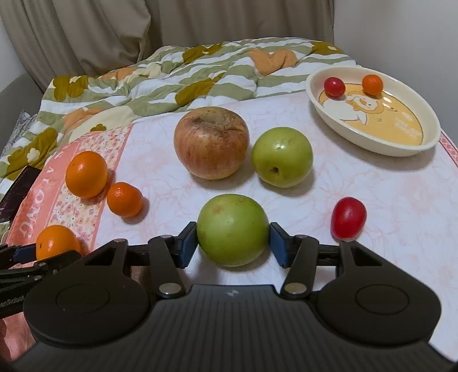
Planning a pinch grasp on the green apple near <282, 151>: how wide is it, in mm? 52 millimetres.
farther from camera: the large orange near <86, 176> or the green apple near <282, 151>? The large orange.
